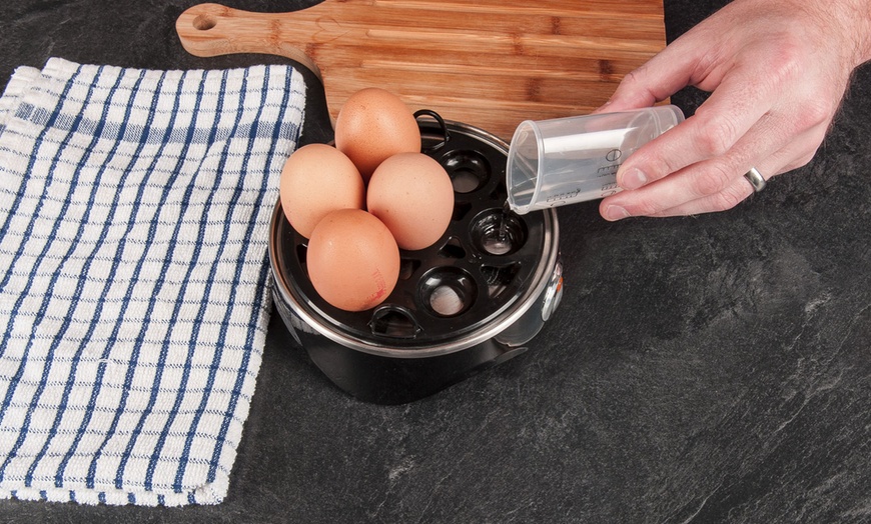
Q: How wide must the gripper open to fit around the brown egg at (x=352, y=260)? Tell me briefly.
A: 4.3 centimeters or so.
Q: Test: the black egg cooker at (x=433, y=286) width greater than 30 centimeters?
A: no
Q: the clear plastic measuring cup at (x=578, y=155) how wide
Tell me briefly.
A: 4.4 centimeters or so.
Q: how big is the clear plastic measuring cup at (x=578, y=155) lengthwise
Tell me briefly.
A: Looks like 9.6 centimeters.
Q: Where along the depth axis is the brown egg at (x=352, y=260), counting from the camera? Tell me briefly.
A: Estimated at 55.4 centimeters.
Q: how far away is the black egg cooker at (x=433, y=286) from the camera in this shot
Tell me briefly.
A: About 60.8 centimeters from the camera.
